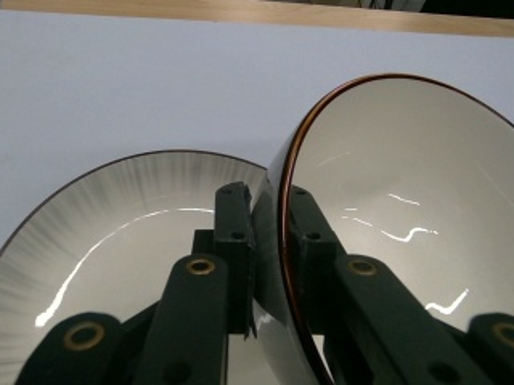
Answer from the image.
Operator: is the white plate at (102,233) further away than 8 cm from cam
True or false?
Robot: True
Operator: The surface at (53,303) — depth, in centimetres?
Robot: 15.4 cm
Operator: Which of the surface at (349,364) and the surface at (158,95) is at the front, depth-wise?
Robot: The surface at (349,364)
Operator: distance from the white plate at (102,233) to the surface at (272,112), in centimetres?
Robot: 17.0 cm
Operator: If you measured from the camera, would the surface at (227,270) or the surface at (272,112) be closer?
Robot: The surface at (227,270)
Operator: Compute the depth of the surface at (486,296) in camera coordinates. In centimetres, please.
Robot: 13.8 cm
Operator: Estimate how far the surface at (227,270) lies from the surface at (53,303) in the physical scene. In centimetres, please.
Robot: 12.9 cm
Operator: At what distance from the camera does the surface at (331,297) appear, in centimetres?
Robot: 7.2 cm
